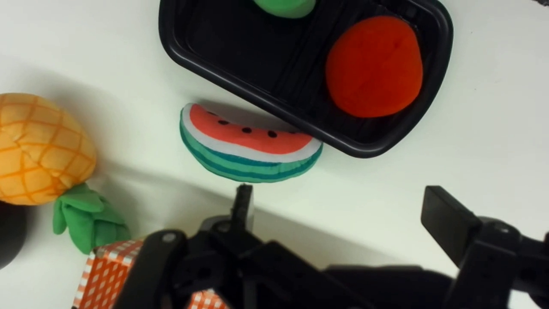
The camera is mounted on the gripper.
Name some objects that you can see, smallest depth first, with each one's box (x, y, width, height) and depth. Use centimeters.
- red plush fruit: [326, 16, 97, 102], 23.6 cm
- orange checkered box: [72, 240, 156, 69], 24.2 cm
- pineapple plush: [0, 94, 130, 160], 24.4 cm
- watermelon slice plush: [180, 104, 143, 79], 25.9 cm
- green plush fruit: [180, 125, 142, 58], 26.3 cm
- black round object: [0, 202, 27, 67], 28.4 cm
- black plastic tray: [159, 0, 294, 158], 30.2 cm

